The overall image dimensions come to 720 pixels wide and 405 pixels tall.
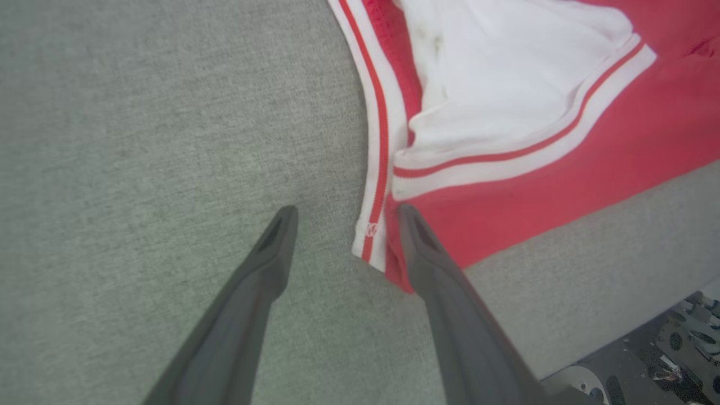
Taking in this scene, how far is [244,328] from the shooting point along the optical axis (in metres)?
0.07

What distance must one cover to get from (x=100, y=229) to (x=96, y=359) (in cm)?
5.4

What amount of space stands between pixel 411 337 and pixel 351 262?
0.149 ft

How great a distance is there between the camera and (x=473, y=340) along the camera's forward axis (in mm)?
59

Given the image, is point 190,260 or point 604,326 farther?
point 604,326

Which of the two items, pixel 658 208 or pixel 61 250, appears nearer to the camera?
pixel 61 250

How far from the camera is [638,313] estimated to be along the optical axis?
14.9 centimetres

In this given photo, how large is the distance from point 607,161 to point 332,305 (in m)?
0.16

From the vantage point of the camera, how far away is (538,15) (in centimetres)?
13.3

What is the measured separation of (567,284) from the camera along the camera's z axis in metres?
0.14

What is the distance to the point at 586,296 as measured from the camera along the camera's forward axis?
143 mm

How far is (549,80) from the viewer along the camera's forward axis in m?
0.13

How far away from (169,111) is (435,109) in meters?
0.12

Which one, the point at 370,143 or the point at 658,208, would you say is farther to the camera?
the point at 658,208

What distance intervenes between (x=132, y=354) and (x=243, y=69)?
130 mm

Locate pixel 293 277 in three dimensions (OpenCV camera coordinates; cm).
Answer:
(-2.8, 3.6, 11.8)

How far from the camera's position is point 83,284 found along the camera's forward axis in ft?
0.35

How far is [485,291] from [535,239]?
0.04 meters

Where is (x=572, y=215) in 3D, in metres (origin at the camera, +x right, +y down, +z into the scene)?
(0.111, 0.011, 0.140)

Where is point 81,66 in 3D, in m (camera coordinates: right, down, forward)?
(-0.124, -0.057, 0.115)

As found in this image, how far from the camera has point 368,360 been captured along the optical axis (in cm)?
12.3
